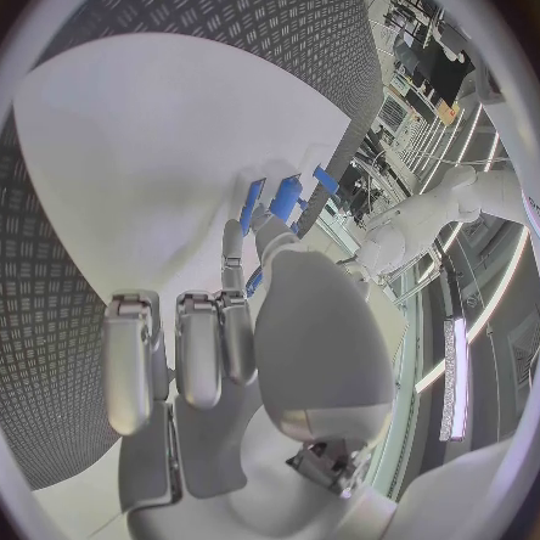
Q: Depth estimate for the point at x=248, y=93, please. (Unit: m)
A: 0.074
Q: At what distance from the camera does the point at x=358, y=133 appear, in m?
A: 0.370
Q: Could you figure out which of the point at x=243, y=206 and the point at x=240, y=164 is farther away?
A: point at x=243, y=206
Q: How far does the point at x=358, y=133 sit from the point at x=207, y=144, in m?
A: 0.483
